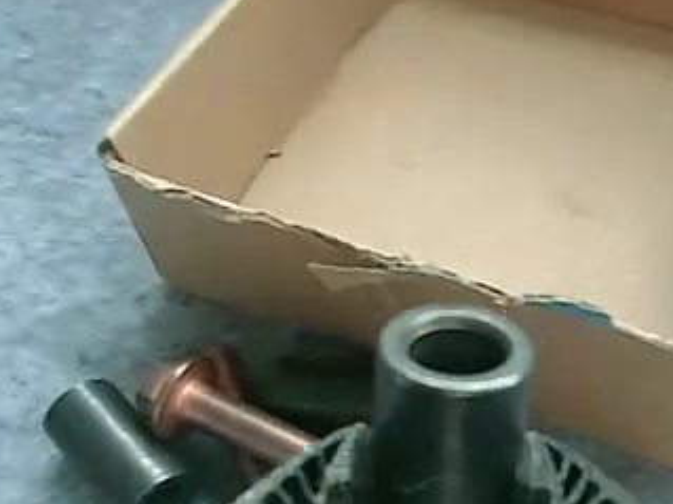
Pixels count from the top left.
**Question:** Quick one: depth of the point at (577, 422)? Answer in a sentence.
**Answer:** Relative to the camera, the point at (577, 422) sits at a depth of 21.5 centimetres.

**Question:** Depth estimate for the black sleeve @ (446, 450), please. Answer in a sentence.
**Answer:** The image puts the black sleeve @ (446, 450) at a depth of 10.6 centimetres.

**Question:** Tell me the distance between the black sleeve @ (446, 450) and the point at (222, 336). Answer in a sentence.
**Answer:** The distance separating the black sleeve @ (446, 450) and the point at (222, 336) is roughly 15.3 centimetres.

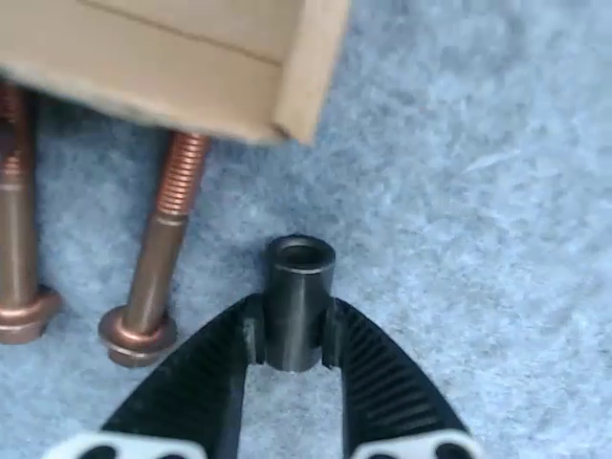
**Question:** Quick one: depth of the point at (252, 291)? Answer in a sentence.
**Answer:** Relative to the camera, the point at (252, 291) sits at a depth of 12.6 centimetres.

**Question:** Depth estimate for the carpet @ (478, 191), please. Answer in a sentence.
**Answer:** The image puts the carpet @ (478, 191) at a depth of 11.0 centimetres.

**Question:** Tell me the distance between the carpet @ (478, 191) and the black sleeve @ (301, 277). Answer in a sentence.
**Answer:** The distance separating the carpet @ (478, 191) and the black sleeve @ (301, 277) is roughly 5.0 centimetres.

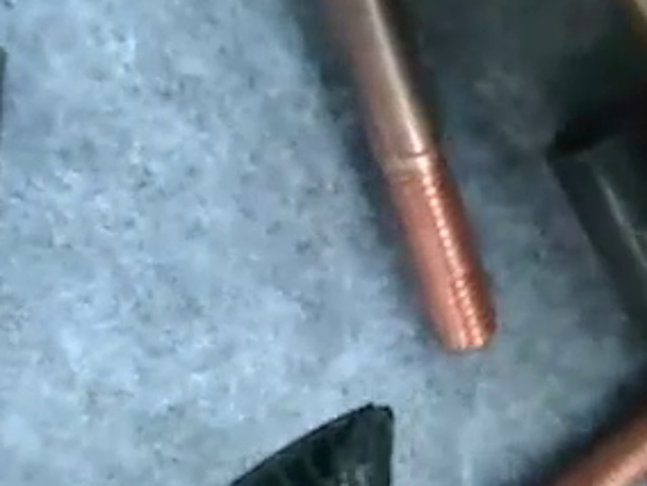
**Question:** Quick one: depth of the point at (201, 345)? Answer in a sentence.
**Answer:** Relative to the camera, the point at (201, 345) sits at a depth of 15.4 centimetres.

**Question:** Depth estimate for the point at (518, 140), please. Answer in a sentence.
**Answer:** The image puts the point at (518, 140) at a depth of 14.2 centimetres.

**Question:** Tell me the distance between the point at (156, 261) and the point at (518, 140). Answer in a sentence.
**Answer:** The distance separating the point at (156, 261) and the point at (518, 140) is roughly 5.4 centimetres.

